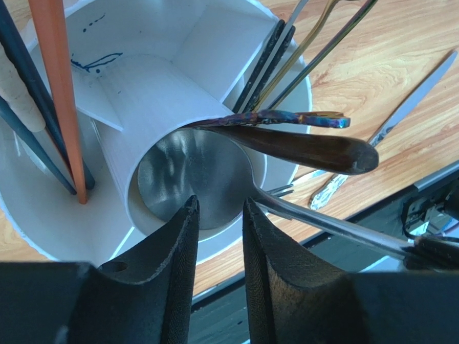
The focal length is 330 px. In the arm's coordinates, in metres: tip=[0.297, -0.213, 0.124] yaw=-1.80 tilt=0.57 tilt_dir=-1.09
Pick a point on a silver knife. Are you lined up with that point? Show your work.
Silver knife: pixel (321, 197)
Spot straight below the gripper: (220, 205)
Gap right in the picture ≈ 0.184 m
Gap up in the picture ≈ -0.128 m (as if seen from straight overhead; perspective puts the point's pixel above the landing spot)
Picture right, in the arm's axes = (cos(yaw), sin(yaw)) = (cos(-1.80), sin(-1.80)) = (-0.227, -0.974)
Picture up, in the arm's axes = (-sin(yaw), cos(yaw)) = (0.974, -0.227)
Move = gap right × picture right + gap up × picture up = 0.184 × (-0.227, -0.974) + (-0.128) × (0.974, -0.227) = (-0.166, -0.150) m
Target = tip + move = (0.297, -0.213) + (-0.166, -0.150) = (0.131, -0.363) m
Distance to move = √((-0.166)² + (-0.150)²) = 0.224 m
Lined up (within 0.02 m)? 0.224 ≥ 0.02, so no
